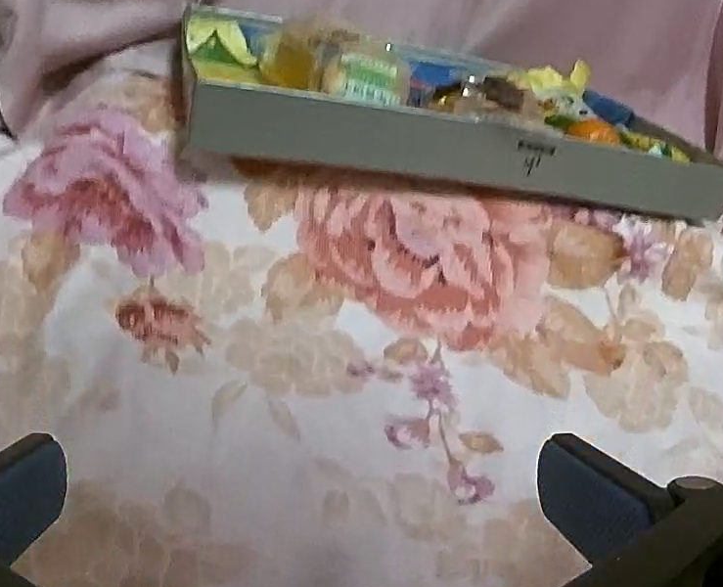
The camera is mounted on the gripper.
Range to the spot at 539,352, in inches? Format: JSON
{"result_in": 15.4}
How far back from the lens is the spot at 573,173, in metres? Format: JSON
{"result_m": 0.399}
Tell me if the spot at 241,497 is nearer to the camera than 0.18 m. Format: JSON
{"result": false}
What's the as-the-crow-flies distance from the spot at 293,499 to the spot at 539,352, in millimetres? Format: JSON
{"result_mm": 179}
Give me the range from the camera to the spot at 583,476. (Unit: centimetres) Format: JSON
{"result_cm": 12.1}
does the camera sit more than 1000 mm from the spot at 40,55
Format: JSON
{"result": false}
